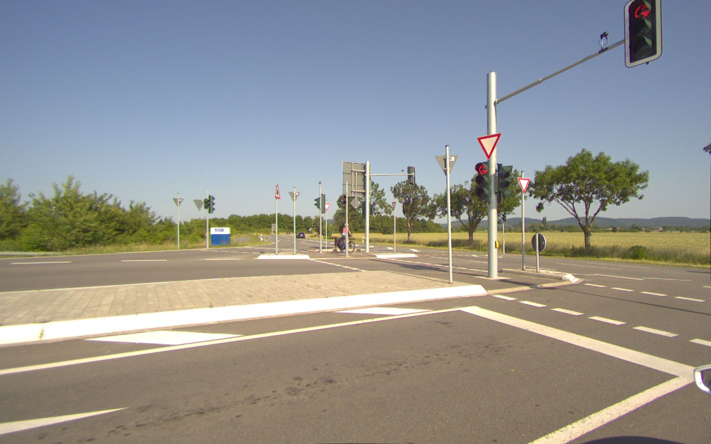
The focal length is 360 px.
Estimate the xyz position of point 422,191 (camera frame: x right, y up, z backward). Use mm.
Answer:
(10066, 4959, -56964)

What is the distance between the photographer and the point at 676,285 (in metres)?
9.95

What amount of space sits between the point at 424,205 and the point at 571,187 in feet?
69.0

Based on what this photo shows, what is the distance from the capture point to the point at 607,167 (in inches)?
1257

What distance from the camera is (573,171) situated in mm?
31811

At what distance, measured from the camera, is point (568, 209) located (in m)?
34.4

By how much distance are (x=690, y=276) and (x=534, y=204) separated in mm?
25852

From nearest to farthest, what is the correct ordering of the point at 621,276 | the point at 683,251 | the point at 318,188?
1. the point at 621,276
2. the point at 318,188
3. the point at 683,251

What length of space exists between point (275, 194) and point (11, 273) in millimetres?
10211

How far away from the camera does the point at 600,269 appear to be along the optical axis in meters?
13.9

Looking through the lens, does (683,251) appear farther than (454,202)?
No

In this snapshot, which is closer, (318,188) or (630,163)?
(318,188)

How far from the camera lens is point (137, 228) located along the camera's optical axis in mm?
34958

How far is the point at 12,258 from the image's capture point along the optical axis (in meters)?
12.2

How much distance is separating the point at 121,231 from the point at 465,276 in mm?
34335

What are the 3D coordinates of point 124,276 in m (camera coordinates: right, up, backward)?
(-6.04, -1.28, -9.43)

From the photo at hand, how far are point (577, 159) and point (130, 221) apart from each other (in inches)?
1650

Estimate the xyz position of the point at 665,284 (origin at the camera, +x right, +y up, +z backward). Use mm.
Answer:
(8485, -1591, -10079)

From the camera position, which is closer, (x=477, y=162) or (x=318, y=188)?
(x=477, y=162)

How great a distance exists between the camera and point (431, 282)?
8385 mm

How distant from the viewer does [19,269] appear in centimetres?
999

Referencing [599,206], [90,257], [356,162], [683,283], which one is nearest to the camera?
[683,283]

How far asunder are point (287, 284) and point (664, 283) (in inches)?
414
